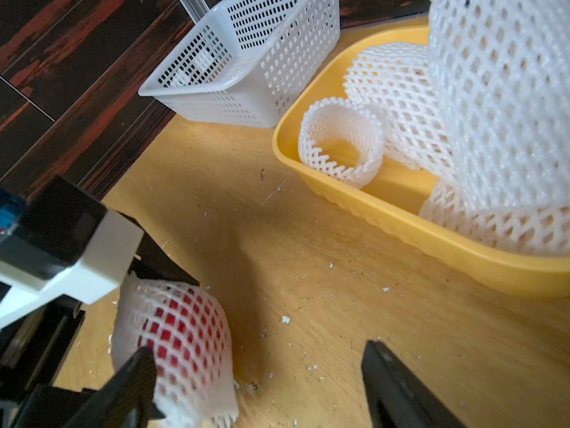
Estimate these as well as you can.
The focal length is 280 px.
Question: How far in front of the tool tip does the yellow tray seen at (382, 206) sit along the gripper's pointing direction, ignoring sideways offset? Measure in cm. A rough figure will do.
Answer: 10

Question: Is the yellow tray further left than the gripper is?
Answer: no

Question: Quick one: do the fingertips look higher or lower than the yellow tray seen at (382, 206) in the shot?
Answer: lower

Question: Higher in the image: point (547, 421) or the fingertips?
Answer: the fingertips

